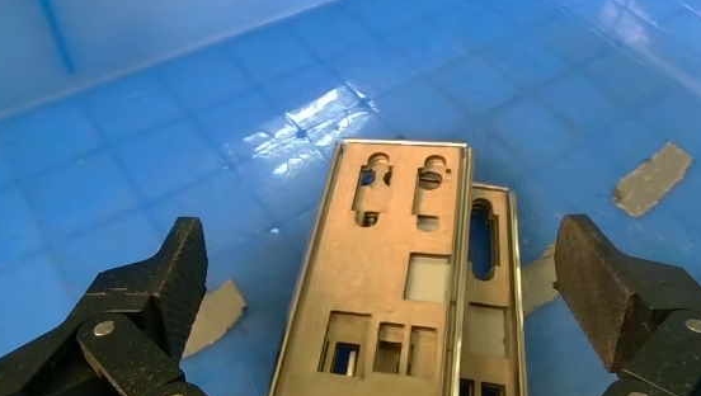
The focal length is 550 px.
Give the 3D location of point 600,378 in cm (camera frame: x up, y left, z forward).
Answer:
(-5.4, -7.4, 16.4)

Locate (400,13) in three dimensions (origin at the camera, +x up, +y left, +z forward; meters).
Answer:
(0.090, -0.024, 0.270)

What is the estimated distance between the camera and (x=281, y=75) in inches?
9.25

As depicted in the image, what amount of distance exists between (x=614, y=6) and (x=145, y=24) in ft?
0.768

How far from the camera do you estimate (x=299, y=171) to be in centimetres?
20.3

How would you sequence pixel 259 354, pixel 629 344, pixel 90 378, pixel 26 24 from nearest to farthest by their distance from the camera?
pixel 90 378, pixel 629 344, pixel 259 354, pixel 26 24

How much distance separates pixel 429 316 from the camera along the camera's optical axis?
14.9 cm

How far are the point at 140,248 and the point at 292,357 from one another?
0.219ft

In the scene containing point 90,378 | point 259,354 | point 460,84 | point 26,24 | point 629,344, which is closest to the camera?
point 90,378

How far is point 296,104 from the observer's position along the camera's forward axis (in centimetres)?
22.4

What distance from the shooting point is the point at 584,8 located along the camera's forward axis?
287mm

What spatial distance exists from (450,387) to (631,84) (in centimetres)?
18.2

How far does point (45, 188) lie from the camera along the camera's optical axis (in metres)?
0.189

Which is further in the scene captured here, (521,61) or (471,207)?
(521,61)

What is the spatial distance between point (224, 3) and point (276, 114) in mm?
58

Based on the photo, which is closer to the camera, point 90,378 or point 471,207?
point 90,378

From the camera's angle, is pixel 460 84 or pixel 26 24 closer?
pixel 26 24

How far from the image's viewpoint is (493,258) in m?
0.175

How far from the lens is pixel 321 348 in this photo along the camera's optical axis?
0.146m

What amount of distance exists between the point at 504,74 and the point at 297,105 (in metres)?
0.095

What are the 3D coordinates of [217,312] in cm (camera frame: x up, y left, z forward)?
(-3.5, 4.0, 16.6)

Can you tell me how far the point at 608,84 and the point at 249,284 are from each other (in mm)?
184

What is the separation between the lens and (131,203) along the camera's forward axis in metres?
0.188
